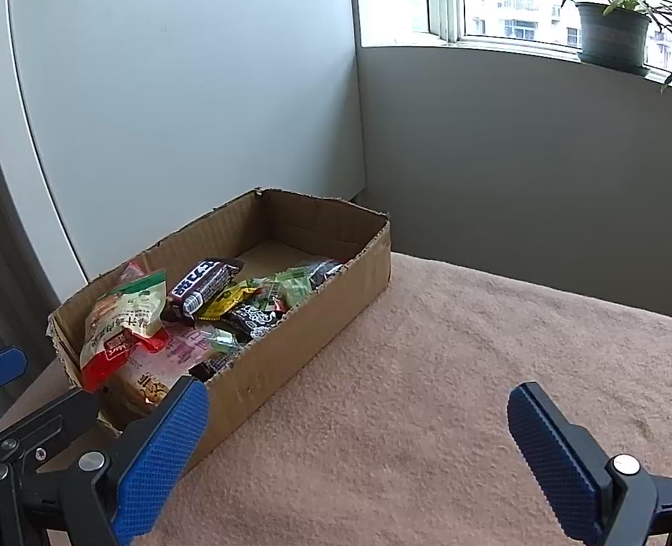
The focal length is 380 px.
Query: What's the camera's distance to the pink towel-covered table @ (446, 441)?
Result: 8 inches.
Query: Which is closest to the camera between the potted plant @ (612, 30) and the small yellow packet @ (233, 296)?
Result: The small yellow packet.
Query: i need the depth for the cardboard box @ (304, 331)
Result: 9 inches.
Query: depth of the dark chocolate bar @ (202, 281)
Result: 10 inches.
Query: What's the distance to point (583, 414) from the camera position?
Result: 8 inches.
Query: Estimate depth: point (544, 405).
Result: 3 inches.
